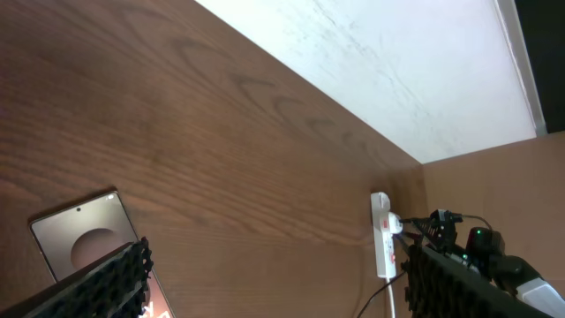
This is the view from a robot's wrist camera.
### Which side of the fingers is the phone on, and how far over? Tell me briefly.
About 20.5 centimeters to the left.

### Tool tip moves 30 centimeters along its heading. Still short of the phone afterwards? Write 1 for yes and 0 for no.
0

